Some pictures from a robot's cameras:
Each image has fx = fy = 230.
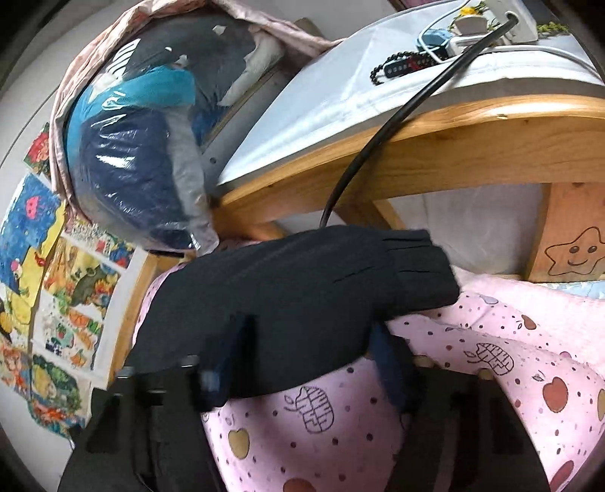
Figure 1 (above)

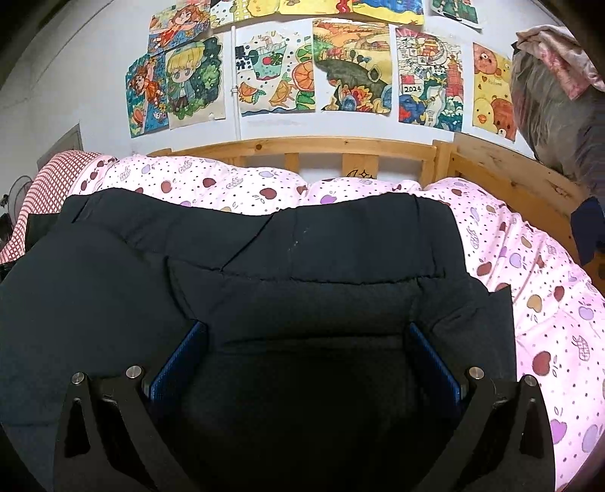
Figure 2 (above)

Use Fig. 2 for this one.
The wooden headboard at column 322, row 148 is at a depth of 68.2 cm.
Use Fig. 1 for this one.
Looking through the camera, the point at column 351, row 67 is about 17.7 cm away.
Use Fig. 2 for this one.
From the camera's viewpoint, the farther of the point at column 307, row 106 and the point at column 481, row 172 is the point at column 307, row 106.
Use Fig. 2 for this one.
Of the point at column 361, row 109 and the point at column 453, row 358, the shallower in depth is the point at column 453, row 358.
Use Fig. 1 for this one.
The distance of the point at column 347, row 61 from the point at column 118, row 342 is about 109.8 cm.
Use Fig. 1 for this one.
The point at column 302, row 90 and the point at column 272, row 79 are 16.6 cm apart.
